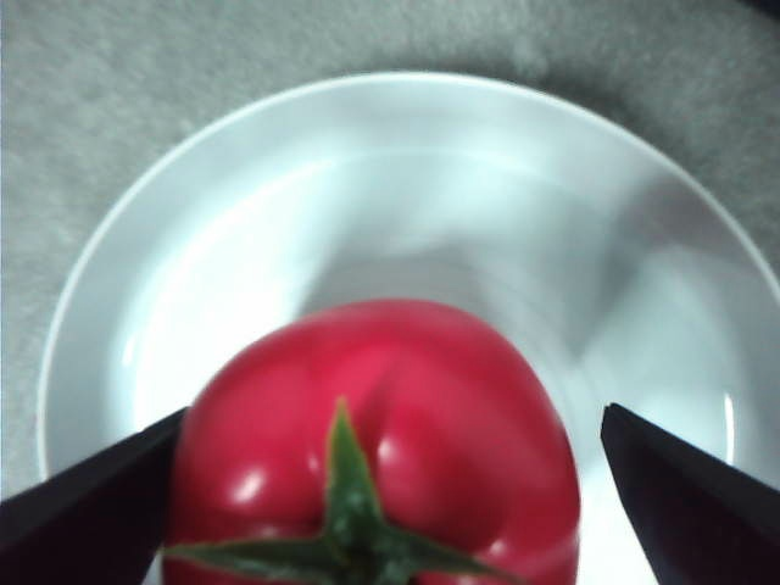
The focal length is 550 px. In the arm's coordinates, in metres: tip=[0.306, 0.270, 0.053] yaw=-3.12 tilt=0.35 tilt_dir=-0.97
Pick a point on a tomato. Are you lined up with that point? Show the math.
Tomato: at (377, 428)
Where the gripper would land: (404, 422)
Offset right in the image ≈ 0.004 m
Offset up in the image ≈ 0.014 m
Image right, in the arm's axes = (cos(yaw), sin(yaw)) = (cos(-3.12), sin(-3.12)) = (-1.000, -0.022)
Image up, in the arm's axes = (-sin(yaw), cos(yaw)) = (0.022, -1.000)
Move = offset right × image right + offset up × image up = 0.004 × (-1.000, -0.022) + 0.014 × (0.022, -1.000) = (-0.004, -0.014) m
New position = tip + move = (0.306, 0.270) + (-0.004, -0.014) = (0.302, 0.256) m
Distance to move = √((-0.004)² + (-0.014)²) = 0.015 m
Lined up (within 0.02 m)? 0.015 < 0.02, so yes
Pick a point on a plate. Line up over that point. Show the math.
Plate: at (367, 159)
Where the gripper would land: (404, 422)
Offset right in the image ≈ -0.012 m
Offset up in the image ≈ 0.060 m
Image right, in the arm's axes = (cos(yaw), sin(yaw)) = (cos(-3.12), sin(-3.12)) = (-1.000, -0.022)
Image up, in the arm's axes = (-sin(yaw), cos(yaw)) = (0.022, -1.000)
Move = offset right × image right + offset up × image up = -0.012 × (-1.000, -0.022) + 0.060 × (0.022, -1.000) = (0.013, -0.060) m
New position = tip + move = (0.306, 0.270) + (0.013, -0.060) = (0.319, 0.210) m
Distance to move = √(0.013² + (-0.060)²) = 0.061 m
Lined up before the move (within 0.02 m)? 0.061 ≥ 0.02, so no
